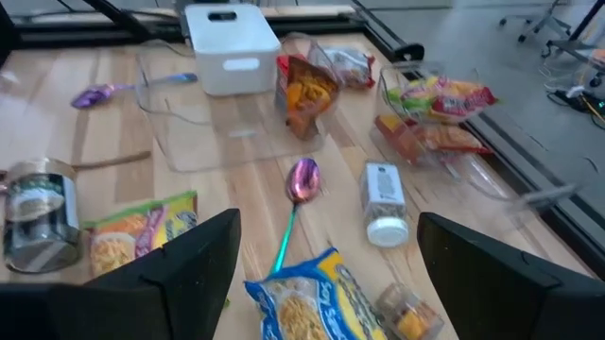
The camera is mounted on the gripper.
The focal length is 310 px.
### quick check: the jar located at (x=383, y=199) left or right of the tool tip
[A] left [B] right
[B] right

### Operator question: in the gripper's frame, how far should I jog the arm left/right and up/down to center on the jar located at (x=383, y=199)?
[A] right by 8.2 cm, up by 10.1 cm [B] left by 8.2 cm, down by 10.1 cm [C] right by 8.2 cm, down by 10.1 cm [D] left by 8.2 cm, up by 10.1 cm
[C] right by 8.2 cm, down by 10.1 cm

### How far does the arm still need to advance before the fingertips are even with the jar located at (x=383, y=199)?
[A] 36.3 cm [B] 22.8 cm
[B] 22.8 cm

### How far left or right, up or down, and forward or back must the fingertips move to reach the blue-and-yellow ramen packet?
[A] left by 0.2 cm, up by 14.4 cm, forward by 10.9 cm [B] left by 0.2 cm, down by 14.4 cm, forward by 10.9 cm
[B] left by 0.2 cm, down by 14.4 cm, forward by 10.9 cm

